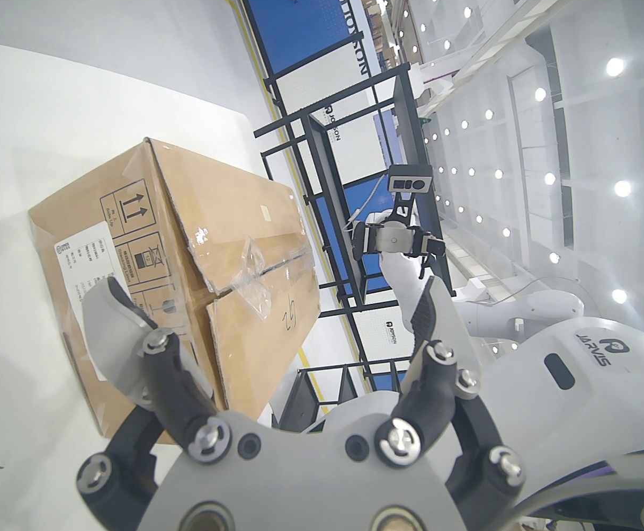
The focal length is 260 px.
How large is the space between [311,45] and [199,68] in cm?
147.6

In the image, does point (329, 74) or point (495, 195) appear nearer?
point (329, 74)

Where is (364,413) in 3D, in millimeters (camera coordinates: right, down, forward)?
(90, 314, 533)

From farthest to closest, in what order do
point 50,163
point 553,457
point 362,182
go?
point 362,182, point 553,457, point 50,163

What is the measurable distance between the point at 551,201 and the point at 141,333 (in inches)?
221.29

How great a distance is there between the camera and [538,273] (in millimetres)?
4395

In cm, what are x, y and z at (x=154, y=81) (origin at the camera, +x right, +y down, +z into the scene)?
(-87.9, -97.5, 123.1)

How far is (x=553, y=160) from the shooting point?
3.966 meters

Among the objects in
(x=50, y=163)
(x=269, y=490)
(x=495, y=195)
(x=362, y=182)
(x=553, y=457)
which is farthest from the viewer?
(x=495, y=195)

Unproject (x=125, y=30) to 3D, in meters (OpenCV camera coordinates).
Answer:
(-0.970, -1.173, 1.092)

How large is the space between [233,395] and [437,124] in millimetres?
6759

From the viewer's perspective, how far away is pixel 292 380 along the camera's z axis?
6.155 feet

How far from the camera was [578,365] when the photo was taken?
0.349 m

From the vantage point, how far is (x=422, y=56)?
4462 millimetres

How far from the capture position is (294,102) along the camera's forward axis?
2738 mm

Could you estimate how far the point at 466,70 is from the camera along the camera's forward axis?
4.124 meters

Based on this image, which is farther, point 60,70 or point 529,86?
point 529,86

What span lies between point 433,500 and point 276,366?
0.797ft

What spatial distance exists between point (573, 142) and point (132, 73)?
209.86 inches

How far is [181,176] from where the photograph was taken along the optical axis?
18.0 cm

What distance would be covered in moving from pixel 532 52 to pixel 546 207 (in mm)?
2502

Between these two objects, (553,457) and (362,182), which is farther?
(362,182)

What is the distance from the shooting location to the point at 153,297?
179 mm
